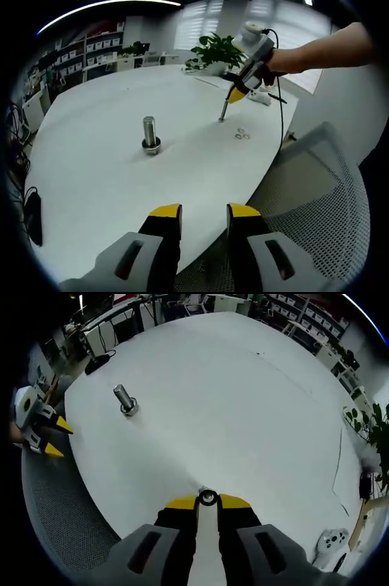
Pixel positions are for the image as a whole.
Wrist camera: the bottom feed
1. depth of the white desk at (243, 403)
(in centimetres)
24.2 centimetres.
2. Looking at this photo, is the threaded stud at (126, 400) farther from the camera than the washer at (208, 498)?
Yep.
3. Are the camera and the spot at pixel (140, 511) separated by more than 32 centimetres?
Nope.
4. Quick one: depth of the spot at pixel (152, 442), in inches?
8.0 inches.
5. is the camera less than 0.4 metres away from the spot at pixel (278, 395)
Yep.
